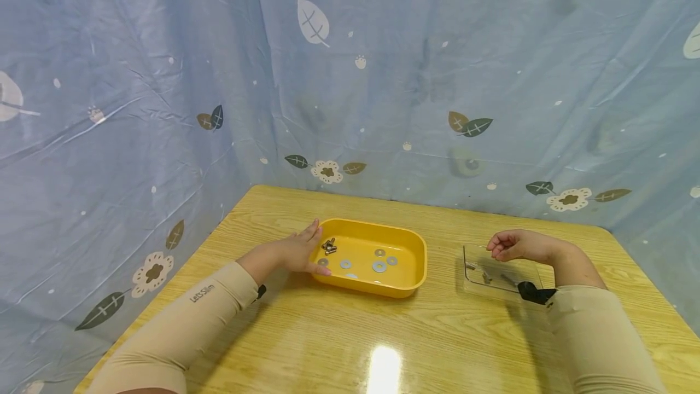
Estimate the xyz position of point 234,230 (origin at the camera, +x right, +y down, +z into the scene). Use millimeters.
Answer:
(-291, 93, 649)

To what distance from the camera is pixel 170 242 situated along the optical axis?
20.02 inches

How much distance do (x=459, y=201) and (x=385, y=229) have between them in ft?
0.79

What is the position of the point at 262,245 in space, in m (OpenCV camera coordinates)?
(-0.144, 0.090, 0.427)

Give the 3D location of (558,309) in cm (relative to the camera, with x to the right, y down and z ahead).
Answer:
(30.7, 18.3, 37.5)

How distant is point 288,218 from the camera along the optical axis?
69.3cm

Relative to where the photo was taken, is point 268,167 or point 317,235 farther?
point 268,167

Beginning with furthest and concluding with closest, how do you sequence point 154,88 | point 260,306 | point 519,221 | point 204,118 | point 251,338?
point 519,221 > point 204,118 > point 260,306 > point 251,338 > point 154,88

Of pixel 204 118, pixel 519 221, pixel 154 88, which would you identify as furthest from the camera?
pixel 519 221

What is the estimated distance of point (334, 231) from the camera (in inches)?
24.63

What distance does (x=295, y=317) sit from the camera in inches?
18.74

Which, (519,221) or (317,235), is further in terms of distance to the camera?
(519,221)

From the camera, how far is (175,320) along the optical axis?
12.31 inches

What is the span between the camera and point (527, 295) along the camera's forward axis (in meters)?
0.44

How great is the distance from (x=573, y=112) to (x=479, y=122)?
0.535ft

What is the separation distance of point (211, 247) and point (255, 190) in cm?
23.9

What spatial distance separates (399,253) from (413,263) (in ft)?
0.13

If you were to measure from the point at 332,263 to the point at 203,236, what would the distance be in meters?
0.32

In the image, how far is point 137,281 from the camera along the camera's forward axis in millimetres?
449

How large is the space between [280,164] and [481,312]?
2.028ft

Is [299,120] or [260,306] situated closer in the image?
[260,306]

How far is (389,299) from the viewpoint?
505 millimetres

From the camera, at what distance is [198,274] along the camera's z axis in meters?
0.55
